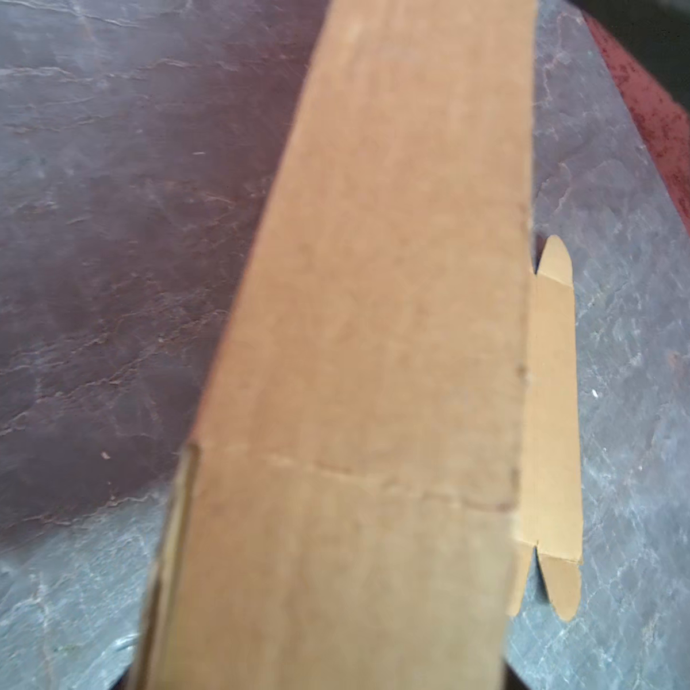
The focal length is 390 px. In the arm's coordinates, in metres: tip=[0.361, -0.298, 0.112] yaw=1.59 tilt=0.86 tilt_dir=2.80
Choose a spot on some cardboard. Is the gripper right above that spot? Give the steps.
Cardboard: pixel (548, 521)
Where the gripper would land: (231, 527)
Error right in the picture ≈ 0.207 m
Error up in the picture ≈ -0.005 m
Picture right, in the arm's axes = (cos(yaw), sin(yaw)) = (cos(1.59), sin(1.59)) = (-0.019, 1.000)
Picture up, in the arm's axes = (-sin(yaw), cos(yaw)) = (-1.000, -0.019)
Move = error right * picture right + error up * picture up = 0.207 * (-0.019, 1.000) + (-0.005) * (-1.000, -0.019) = (0.001, 0.207) m
New position = tip + move = (0.361, -0.298) + (0.001, 0.207) = (0.362, -0.091) m
Distance to move = sqrt(0.001^2 + 0.207^2) = 0.207 m
Lined up (within 0.02 m)? 0.207 >= 0.02, so no
